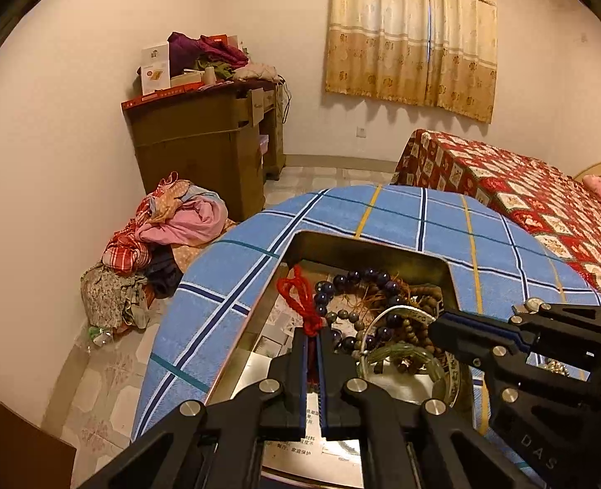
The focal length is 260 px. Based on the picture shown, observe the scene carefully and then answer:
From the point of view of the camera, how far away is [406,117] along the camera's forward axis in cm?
188.1

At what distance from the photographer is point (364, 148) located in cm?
212.0

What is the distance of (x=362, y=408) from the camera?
6.3 cm

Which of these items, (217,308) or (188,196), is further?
(188,196)

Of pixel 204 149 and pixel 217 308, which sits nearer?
pixel 217 308

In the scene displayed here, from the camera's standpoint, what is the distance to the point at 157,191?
0.984 m

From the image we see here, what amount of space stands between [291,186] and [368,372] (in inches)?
72.54

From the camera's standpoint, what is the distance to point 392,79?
1.638m

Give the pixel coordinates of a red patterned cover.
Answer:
[534,203]

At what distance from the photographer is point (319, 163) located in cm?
223.9

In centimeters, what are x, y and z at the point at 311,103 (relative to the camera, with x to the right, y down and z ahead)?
(8.6, -119.8, 192.1)

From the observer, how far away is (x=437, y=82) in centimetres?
154.3

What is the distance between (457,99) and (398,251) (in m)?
2.227

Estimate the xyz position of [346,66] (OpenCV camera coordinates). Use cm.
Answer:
(34.5, -141.8, 163.7)

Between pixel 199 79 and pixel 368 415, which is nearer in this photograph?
pixel 368 415

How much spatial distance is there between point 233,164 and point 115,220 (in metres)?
0.624

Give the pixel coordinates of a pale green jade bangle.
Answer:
(405,353)

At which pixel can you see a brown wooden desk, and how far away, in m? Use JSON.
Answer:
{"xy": [206, 149], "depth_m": 1.044}

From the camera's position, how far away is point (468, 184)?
670mm

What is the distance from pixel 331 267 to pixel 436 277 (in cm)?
10.5

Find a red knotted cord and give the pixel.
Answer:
(301, 295)
